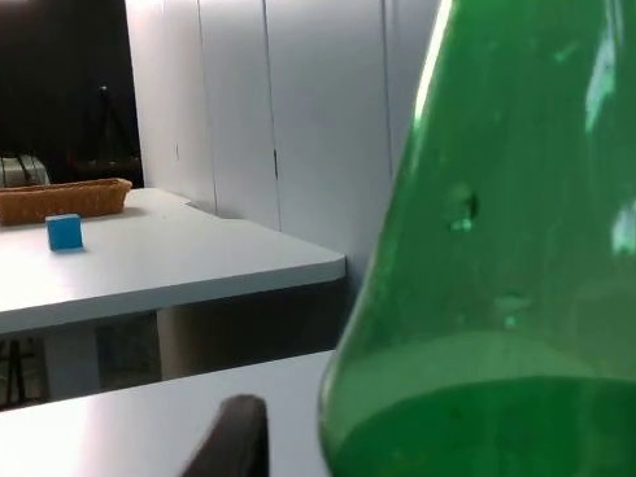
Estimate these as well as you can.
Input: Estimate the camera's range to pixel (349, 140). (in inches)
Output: About 39.6 inches.
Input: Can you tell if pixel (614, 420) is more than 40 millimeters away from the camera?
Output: Yes.
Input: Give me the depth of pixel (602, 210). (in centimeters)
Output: Roughly 7.8 centimeters from the viewpoint.
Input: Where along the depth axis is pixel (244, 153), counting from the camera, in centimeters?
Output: About 144.0 centimeters from the camera.
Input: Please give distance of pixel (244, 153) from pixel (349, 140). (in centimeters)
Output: ~46.8 centimeters
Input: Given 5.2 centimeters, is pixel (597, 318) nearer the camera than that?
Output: No.
